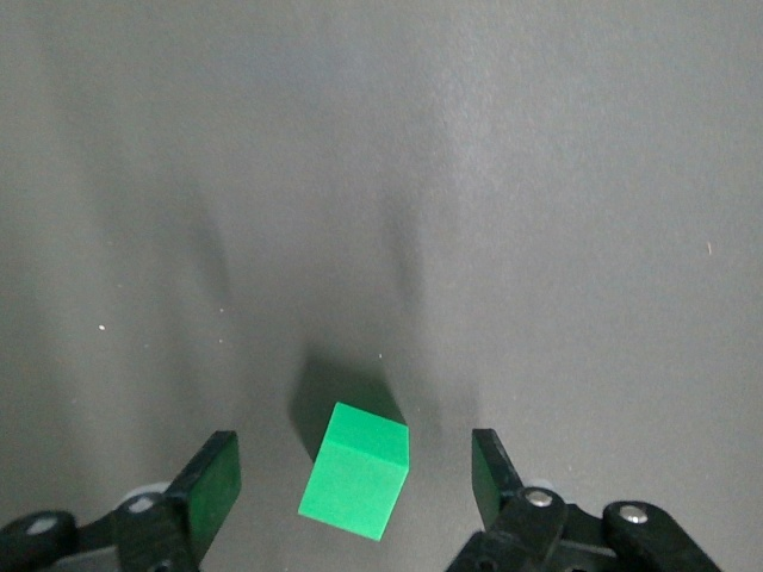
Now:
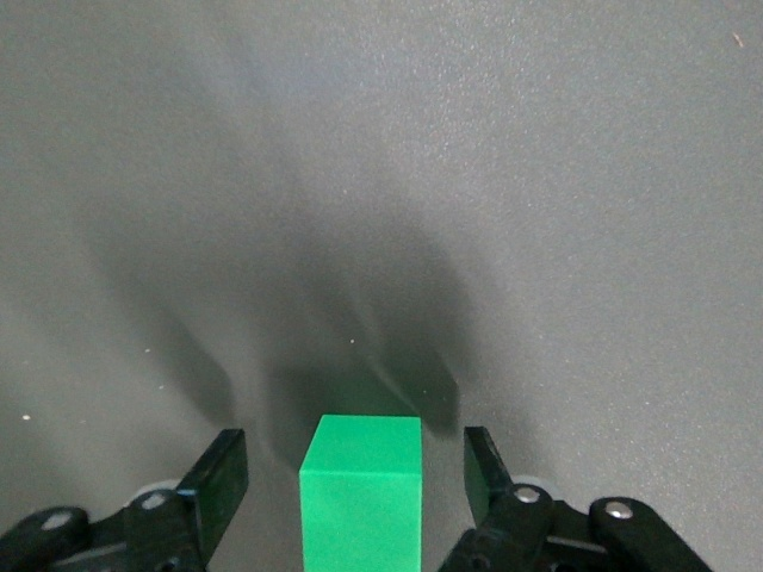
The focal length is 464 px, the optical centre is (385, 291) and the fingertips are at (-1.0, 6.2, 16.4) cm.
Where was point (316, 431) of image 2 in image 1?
[332, 415]
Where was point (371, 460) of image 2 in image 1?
[373, 448]
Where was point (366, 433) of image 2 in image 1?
[372, 426]
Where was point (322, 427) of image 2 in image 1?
[336, 412]
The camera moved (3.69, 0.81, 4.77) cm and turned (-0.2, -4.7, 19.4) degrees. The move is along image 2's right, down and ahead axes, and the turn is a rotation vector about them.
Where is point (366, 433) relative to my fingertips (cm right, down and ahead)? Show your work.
Same point in image 1: (372, 426)
Lens distortion: small
Corrected for the turn = (372, 426) rotated by (0.2, 4.7, -19.4) degrees = (455, 415)
Parallax in x = 455 - 366 = 89 px
Pixels from centre = 455 - 385 = 70 px
Depth = (focal length * move right - pixels from centre * move ahead) / parallax = (464 * 3.69 - 70 * 4.77) / 89 = (1712.16 - 333.9) / 89 = 1378.26 / 89 = 15.5 cm
Right of the camera = (x - centre x) * depth / focal length = (366 - 385) * 15.5 / 464 = -0.6 cm
Down from the camera = (y - centre y) * depth / focal length = (433 - 291) * 15.5 / 464 = 4.7 cm
Offset = (right, down, depth) - fingertips = (-0.6, 4.7, 15.5) - (-1.0, 6.2, 16.4) = (0.4, -1.5, -0.9) cm
Between the fingers? maybe
